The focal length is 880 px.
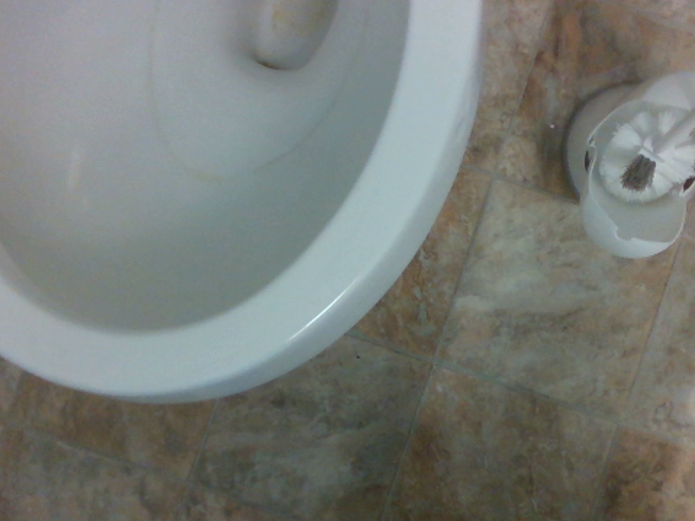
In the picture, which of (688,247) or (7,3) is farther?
(688,247)

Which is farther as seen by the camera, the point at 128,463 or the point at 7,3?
the point at 128,463

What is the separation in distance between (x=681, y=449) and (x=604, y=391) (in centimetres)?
9.0

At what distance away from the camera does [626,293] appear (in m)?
0.848

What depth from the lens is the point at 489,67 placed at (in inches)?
33.95

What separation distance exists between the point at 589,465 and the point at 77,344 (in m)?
0.543

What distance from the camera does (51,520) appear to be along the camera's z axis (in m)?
0.885

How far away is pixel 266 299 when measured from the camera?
1.555 feet

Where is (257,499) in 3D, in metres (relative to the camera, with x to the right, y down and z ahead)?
(-0.088, 0.236, 0.868)

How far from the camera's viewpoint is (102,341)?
488 mm

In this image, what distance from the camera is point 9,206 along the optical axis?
0.552 m

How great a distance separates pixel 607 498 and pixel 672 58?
0.430 m

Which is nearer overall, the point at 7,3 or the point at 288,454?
the point at 7,3

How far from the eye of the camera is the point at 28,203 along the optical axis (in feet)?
1.850

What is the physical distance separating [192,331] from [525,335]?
17.93 inches

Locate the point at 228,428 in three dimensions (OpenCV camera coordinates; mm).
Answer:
(-117, 167, 872)

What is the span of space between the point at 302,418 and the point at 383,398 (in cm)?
8.3

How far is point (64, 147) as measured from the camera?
606mm

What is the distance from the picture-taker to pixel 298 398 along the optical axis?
867mm

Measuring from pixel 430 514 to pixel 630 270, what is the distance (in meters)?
0.307

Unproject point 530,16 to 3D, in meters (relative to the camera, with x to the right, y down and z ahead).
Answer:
(0.178, -0.238, 0.862)
